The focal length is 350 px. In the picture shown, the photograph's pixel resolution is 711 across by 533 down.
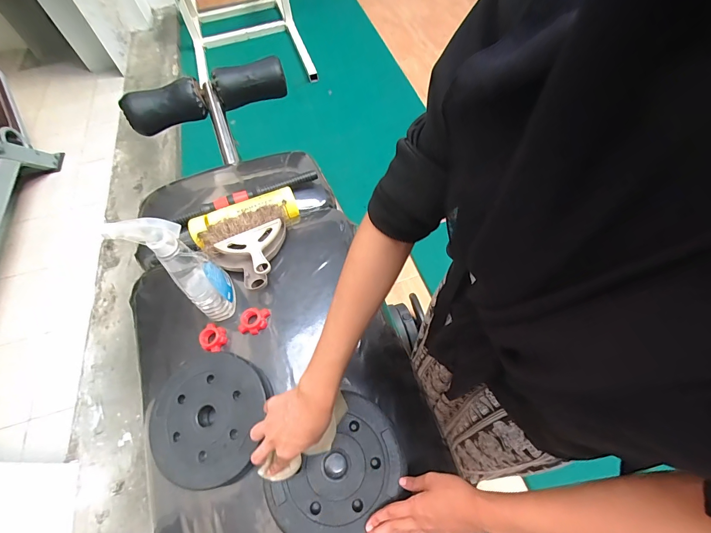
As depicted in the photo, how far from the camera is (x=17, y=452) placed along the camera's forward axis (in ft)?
4.158

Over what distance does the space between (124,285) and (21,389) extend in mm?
679

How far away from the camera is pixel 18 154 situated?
1876 millimetres

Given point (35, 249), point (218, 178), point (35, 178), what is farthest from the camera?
point (35, 178)

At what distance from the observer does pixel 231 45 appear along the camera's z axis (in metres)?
2.404

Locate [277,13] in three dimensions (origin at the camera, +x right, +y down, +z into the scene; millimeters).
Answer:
(-515, -1664, 2281)

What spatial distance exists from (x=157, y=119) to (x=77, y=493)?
1.132m

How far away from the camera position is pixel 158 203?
919 mm

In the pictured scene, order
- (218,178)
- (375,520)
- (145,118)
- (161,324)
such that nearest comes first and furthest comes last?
(375,520) → (161,324) → (218,178) → (145,118)

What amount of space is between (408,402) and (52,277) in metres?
1.964

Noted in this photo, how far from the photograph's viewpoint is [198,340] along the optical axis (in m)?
0.568

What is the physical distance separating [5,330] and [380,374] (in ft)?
6.271

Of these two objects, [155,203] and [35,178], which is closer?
[155,203]

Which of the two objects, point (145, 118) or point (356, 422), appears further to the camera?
point (145, 118)

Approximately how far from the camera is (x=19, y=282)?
5.558 ft

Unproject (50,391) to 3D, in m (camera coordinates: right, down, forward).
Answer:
(-1.284, 0.529, 1.461)

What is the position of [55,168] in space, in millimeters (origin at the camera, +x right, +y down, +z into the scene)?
(-1832, -597, 2115)

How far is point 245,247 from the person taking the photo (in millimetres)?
635

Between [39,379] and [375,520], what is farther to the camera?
[39,379]

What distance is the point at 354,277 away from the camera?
36.3 centimetres

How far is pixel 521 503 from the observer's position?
1.151 feet

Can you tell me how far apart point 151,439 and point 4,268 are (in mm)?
1917

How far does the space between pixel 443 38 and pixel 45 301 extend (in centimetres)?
248.1
